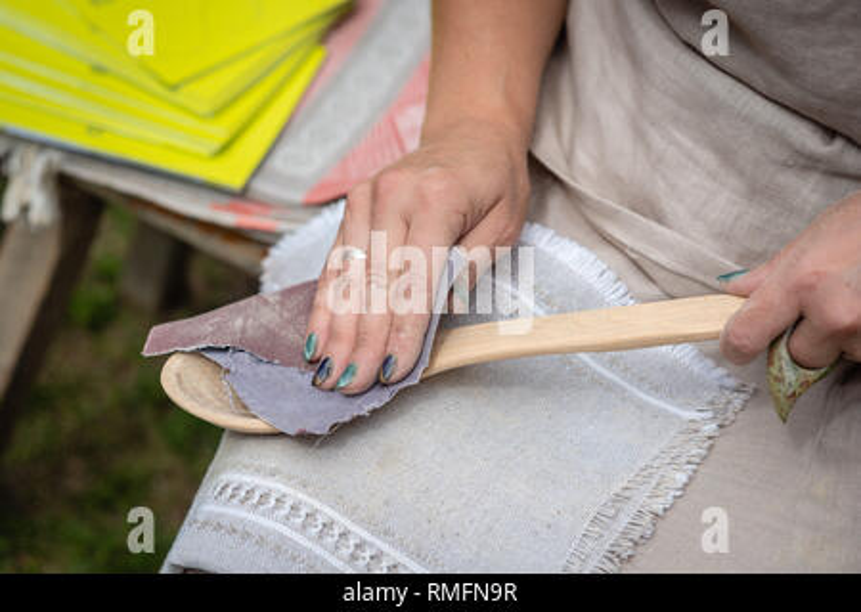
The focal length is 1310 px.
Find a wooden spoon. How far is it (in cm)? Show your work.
Position in the image: (483, 347)
Endpoints: (173, 398), (741, 301)
Size in pixels = sqrt((741 - 173)^2 + (398 - 301)^2) = 576 px
True size: about 29.4 cm
Depth = focal length * true size / size in pixels = 1310 * 29.4 / 576 = 66.9 cm
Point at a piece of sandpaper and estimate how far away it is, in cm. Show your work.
Position in the image: (278, 358)
Endpoints: (144, 347), (423, 366)
Size in pixels = sqrt((423 - 144)^2 + (366 - 347)^2) = 280 px
True size: about 14.6 cm
Depth = focal length * true size / size in pixels = 1310 * 14.6 / 280 = 68.3 cm
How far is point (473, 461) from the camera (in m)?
0.66
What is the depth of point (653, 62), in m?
0.72
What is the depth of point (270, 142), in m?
0.91
